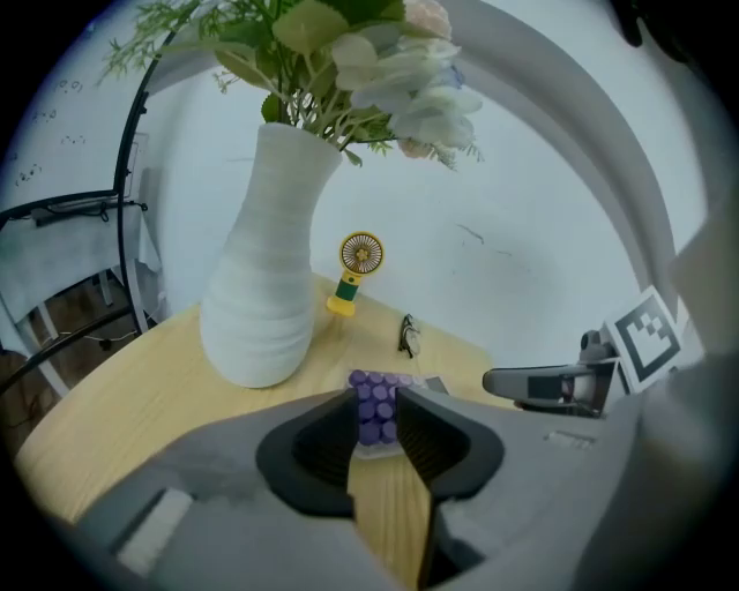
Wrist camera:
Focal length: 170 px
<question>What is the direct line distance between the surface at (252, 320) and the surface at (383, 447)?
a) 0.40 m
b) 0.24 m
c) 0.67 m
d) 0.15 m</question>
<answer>d) 0.15 m</answer>
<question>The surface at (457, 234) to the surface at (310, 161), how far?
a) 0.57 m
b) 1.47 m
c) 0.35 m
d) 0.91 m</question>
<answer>c) 0.35 m</answer>
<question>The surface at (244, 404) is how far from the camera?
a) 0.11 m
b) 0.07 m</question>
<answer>a) 0.11 m</answer>
